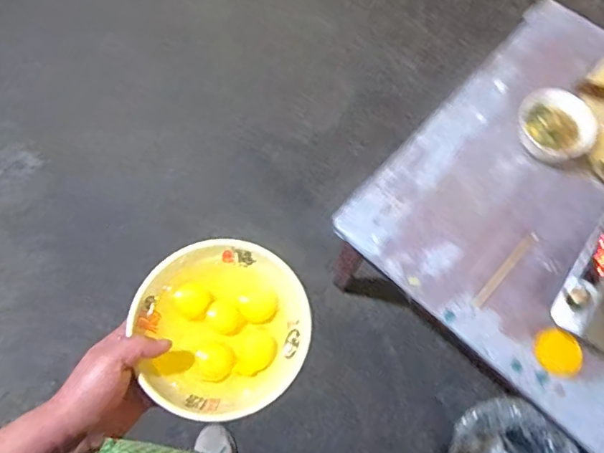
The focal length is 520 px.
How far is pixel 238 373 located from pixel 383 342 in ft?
3.38

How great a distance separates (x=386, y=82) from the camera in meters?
1.77

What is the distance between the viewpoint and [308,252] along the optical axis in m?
1.48

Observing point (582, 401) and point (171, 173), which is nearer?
point (582, 401)

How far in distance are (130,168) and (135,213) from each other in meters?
0.16

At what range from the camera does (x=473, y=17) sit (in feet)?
6.18

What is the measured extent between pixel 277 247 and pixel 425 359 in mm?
519

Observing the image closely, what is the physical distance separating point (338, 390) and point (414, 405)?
21.0 centimetres

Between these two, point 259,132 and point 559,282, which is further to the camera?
point 259,132

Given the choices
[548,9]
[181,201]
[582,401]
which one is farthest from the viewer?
[181,201]

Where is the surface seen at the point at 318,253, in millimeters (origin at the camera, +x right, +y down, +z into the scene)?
(45, 76, 1467)

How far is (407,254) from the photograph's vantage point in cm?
103.8

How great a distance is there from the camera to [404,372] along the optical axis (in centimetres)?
145.0

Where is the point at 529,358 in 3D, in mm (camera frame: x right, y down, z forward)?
(419, 243, 963)

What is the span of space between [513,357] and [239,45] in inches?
54.09

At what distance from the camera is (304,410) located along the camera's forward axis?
1415mm

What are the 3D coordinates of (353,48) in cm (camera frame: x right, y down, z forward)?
(17.8, -62.0, 181.7)

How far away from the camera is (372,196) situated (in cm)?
108.1

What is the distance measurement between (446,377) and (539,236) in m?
0.58

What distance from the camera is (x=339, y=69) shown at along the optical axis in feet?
5.85

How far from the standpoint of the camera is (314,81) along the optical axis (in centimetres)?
175.5

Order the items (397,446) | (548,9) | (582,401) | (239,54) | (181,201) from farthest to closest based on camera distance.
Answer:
(239,54)
(181,201)
(397,446)
(548,9)
(582,401)

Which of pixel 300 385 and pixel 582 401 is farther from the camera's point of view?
pixel 300 385
